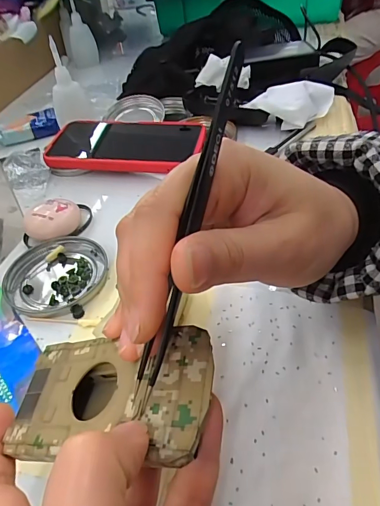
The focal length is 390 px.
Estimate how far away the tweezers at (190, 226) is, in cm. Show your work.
Edge pixels: (240, 42), (135, 419)
True size across the view ≈ 14.0 cm
Size in the image = √((240 − 135)² + (419 − 42)²) = 391 px
Depth = focal length × true size ÷ size in the image = 390 × 14.0 ÷ 391 = 14.0 cm
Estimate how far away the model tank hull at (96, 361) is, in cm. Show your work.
Edge pixels: (23, 399), (211, 399)
True size across the view ≈ 7.7 cm
Size in the image = 211 − 23 = 188 px
Depth = focal length × true size ÷ size in the image = 390 × 7.7 ÷ 188 = 16.0 cm
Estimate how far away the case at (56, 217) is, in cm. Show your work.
Edge pixels: (24, 226), (80, 212)
True size across the view ≈ 5.1 cm
Size in the image = √((80 − 24)² + (226 − 212)²) = 58 px
Depth = focal length × true size ÷ size in the image = 390 × 5.1 ÷ 58 = 34.3 cm
